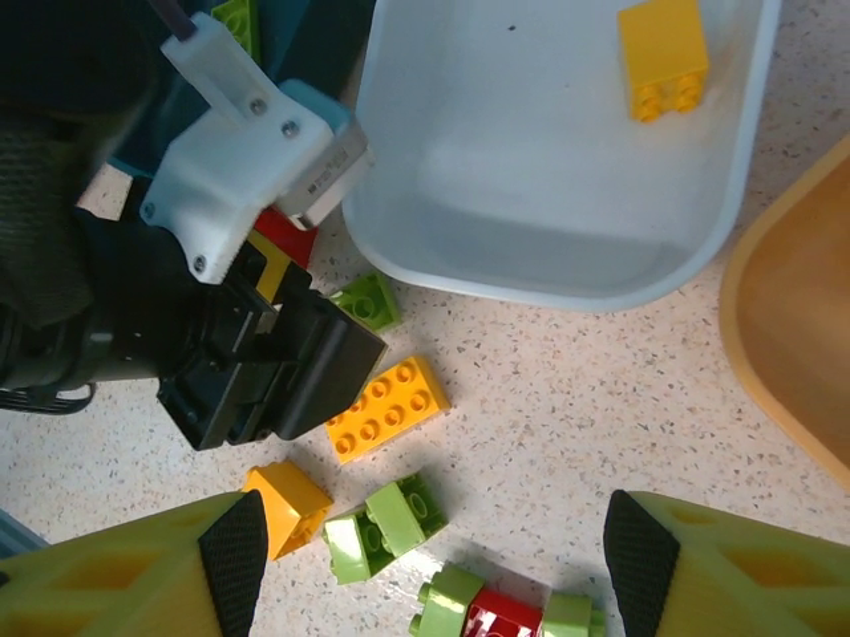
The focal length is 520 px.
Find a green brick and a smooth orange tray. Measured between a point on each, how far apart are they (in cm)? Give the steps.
Green brick: at (367, 299), depth ≈ 28.9 cm
Smooth orange tray: at (786, 282), depth ≈ 22.3 cm
Gap in the image plane ≈ 18.9 cm
Depth gap = 28.9 − 22.3 = 6.6 cm
Straight-line distance = √(gap in the image plane² + depth gap²) = √(18.9² + 6.6²) = 20.0 cm
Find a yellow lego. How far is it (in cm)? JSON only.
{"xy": [666, 52], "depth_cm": 22.4}
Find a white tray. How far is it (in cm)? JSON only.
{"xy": [514, 186], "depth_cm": 27.4}
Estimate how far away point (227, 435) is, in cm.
19.9
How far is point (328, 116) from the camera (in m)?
0.175
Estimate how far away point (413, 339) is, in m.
0.289
